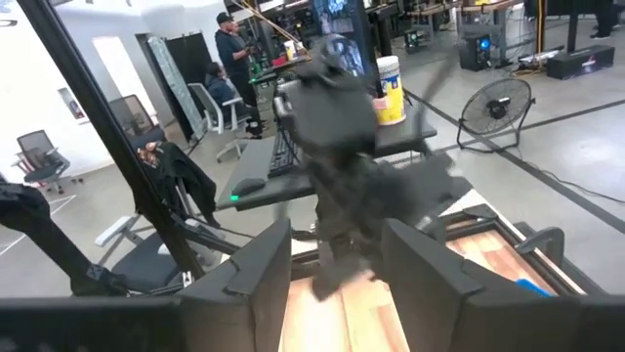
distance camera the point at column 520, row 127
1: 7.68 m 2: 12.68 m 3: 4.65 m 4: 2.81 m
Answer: 4
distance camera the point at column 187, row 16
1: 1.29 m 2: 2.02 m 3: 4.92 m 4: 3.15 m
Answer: 3
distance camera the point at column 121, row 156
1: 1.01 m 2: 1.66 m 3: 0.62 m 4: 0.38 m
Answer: 3
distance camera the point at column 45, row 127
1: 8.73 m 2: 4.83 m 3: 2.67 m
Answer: 2
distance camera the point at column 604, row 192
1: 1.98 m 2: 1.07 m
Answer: 1
